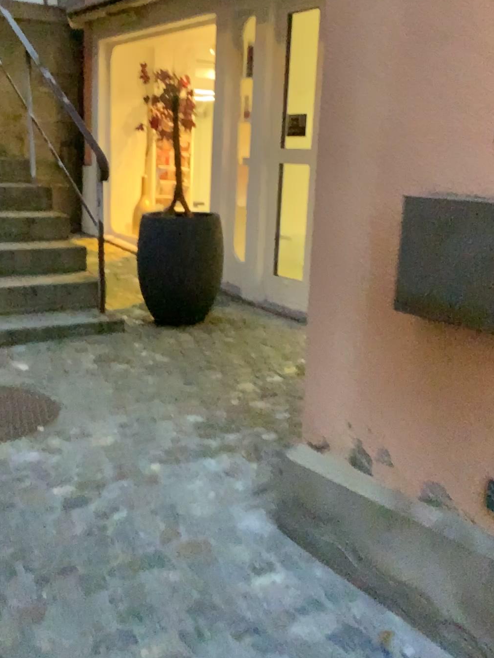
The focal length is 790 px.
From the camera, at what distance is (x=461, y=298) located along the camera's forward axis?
69.2 inches

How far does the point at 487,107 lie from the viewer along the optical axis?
5.82 feet

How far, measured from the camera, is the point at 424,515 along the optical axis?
2016 mm

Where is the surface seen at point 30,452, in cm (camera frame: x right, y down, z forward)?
(-82, 47, 297)

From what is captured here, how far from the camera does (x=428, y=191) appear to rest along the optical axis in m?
1.93

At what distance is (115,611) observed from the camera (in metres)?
2.05

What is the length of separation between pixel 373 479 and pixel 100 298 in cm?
300

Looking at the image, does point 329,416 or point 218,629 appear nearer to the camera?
point 218,629

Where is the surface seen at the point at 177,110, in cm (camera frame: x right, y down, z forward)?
(-41, -130, 465)

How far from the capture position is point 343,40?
6.88 feet

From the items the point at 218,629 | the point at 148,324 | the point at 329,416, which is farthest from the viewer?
the point at 148,324

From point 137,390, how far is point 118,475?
0.91m

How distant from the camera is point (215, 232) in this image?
15.7ft

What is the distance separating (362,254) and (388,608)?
0.94 m

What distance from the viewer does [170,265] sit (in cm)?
459

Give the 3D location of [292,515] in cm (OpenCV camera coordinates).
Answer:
(14, 59, 249)

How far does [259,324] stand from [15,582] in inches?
117

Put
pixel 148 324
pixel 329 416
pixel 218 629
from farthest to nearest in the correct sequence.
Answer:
1. pixel 148 324
2. pixel 329 416
3. pixel 218 629

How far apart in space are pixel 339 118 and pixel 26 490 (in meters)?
1.60

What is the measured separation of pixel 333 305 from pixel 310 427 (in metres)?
0.37

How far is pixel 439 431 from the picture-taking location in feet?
6.48

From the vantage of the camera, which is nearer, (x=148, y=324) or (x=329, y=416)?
(x=329, y=416)
